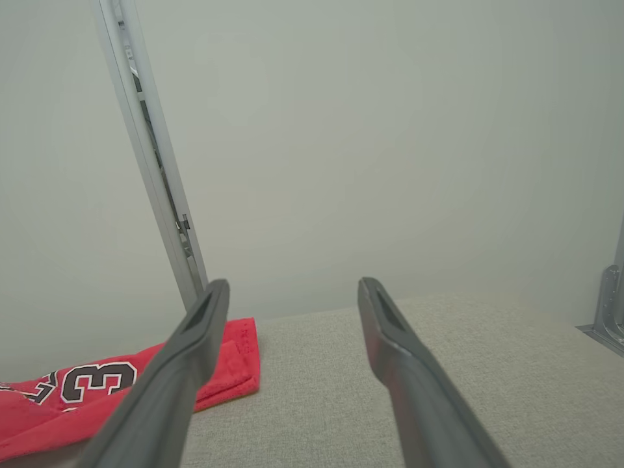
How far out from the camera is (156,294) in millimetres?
725

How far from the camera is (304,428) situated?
0.26 m

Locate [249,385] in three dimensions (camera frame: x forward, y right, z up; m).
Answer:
(0.306, -0.062, -0.151)

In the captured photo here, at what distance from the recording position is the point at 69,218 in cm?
66.6

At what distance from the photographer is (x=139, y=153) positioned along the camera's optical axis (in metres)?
0.65

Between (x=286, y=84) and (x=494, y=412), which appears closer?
(x=494, y=412)

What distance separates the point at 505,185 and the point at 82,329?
102.5 centimetres

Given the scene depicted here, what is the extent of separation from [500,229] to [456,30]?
0.41 meters

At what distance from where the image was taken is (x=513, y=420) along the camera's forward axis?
0.25m

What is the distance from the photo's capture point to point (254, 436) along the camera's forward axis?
256mm

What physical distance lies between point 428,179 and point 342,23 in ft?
1.10

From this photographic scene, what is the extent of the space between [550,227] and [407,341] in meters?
0.82

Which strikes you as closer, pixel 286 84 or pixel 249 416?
pixel 249 416

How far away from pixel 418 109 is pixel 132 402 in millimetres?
702

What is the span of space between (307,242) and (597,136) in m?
0.63

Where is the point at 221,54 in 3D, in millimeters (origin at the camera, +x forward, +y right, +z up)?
(618, -171, 338)

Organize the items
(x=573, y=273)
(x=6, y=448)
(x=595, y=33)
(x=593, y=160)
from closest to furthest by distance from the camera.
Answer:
(x=6, y=448) < (x=595, y=33) < (x=593, y=160) < (x=573, y=273)

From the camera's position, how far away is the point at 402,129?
66.6cm

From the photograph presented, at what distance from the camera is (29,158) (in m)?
0.63

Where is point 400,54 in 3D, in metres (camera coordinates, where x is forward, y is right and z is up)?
(0.632, 0.163, 0.332)

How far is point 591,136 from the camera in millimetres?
682

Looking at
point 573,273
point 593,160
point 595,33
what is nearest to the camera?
point 595,33

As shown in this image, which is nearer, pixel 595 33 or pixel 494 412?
pixel 494 412
